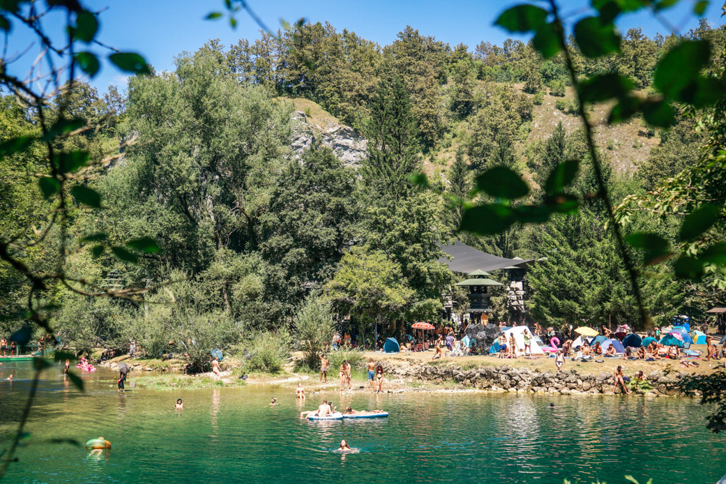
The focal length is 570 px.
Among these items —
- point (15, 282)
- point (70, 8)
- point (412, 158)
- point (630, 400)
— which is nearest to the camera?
point (70, 8)

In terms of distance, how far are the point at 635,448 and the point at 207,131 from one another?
36421 mm

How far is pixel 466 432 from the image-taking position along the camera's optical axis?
61.6ft

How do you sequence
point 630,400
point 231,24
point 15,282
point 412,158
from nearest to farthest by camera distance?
point 231,24 < point 15,282 < point 630,400 < point 412,158

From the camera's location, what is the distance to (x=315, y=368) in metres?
31.9

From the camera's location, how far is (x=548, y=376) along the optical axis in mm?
27337

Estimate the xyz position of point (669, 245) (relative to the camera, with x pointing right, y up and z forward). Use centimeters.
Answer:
(46, -1, 86)

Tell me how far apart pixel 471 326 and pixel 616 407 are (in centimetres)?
1260

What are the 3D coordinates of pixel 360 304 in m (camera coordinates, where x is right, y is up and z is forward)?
(-0.14, -3.85, 35.07)

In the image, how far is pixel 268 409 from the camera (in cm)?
2270

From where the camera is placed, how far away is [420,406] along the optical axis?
77.7ft

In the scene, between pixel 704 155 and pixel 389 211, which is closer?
pixel 704 155

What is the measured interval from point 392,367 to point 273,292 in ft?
40.1

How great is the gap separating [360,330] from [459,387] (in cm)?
1148

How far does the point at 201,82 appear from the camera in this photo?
42.6 metres

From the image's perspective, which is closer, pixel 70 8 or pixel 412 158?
pixel 70 8

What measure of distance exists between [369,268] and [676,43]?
3477 centimetres

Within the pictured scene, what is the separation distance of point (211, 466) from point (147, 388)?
1484cm

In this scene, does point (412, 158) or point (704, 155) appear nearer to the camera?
point (704, 155)

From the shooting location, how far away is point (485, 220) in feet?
3.04

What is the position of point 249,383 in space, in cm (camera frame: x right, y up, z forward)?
(-595, -743, 2960)

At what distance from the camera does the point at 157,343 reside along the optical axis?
3595 centimetres

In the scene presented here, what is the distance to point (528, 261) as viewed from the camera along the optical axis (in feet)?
147
